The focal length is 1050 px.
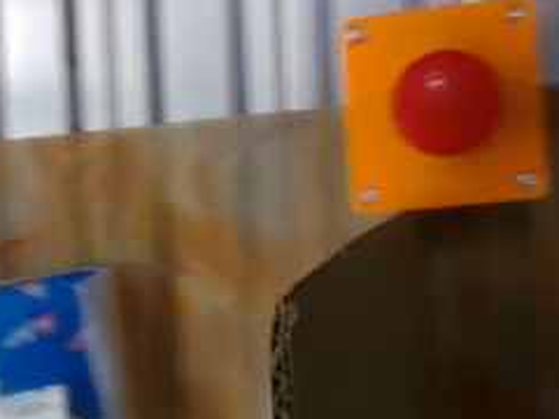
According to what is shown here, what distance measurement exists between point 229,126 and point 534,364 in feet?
0.564

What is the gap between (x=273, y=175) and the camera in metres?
0.490

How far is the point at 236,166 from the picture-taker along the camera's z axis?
49.0 centimetres

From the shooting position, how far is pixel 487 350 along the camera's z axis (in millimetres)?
489

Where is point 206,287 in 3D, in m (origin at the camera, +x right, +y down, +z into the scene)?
(-0.034, 0.037, 0.494)

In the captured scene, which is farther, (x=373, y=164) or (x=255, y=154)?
(x=255, y=154)

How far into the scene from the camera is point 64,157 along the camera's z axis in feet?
1.619

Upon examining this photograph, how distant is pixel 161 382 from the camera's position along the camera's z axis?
0.498 metres

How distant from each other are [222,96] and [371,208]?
0.103 metres

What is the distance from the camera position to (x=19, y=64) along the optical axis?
493 mm

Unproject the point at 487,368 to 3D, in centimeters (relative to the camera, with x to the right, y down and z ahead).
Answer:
(9.2, 7.1, 49.0)

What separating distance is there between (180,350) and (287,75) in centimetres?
13.8

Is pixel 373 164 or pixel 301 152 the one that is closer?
pixel 373 164

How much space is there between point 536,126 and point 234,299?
0.521ft

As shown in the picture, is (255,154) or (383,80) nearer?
(383,80)

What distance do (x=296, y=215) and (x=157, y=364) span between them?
9.7cm

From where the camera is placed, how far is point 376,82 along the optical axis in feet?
1.374

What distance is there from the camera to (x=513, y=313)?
1.600ft

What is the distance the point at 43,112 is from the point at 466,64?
0.674 feet

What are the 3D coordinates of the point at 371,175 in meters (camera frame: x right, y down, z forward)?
(0.036, -0.013, 0.423)

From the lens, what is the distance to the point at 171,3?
1.600 feet
